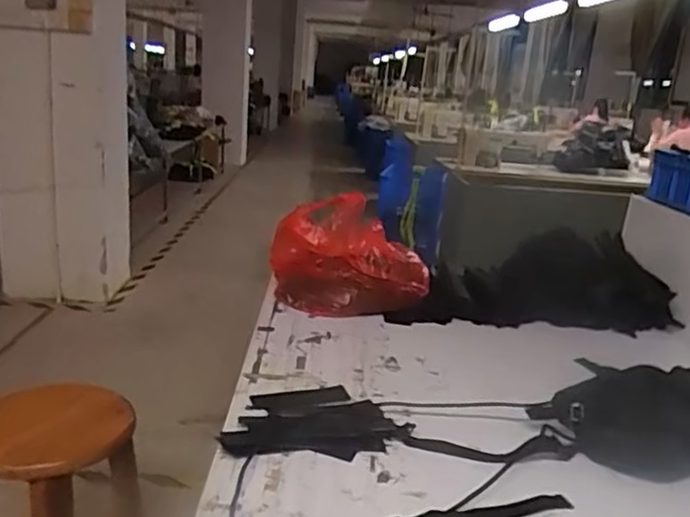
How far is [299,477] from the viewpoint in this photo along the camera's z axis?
773 mm

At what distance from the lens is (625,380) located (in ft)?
3.058

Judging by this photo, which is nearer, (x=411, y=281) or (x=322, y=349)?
(x=322, y=349)

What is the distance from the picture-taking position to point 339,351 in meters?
1.133

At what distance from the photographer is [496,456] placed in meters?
0.832

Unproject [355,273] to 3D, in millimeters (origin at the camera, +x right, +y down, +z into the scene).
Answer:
(21, 30, 1302)

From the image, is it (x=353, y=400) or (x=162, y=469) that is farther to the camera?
(x=162, y=469)

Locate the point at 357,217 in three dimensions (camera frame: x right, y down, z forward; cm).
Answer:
(2.6, -8.9, 138.1)

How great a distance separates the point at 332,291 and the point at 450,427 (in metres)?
0.469

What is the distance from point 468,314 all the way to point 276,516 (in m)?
0.728

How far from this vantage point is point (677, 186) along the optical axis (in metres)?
1.411

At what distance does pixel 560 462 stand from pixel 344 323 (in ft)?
1.737

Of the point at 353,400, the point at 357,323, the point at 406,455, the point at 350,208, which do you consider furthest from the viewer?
the point at 350,208

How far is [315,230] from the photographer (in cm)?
135.5

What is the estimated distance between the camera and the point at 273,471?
0.779 m

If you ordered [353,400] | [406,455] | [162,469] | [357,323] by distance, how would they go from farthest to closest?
[162,469], [357,323], [353,400], [406,455]

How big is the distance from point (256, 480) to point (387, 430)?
0.656ft

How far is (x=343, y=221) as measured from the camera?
1384 mm

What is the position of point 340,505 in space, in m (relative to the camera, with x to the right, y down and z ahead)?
(-0.005, 0.285, 0.727)

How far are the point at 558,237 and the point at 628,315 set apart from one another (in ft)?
0.965

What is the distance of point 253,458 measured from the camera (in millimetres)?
794

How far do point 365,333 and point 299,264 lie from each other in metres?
0.249
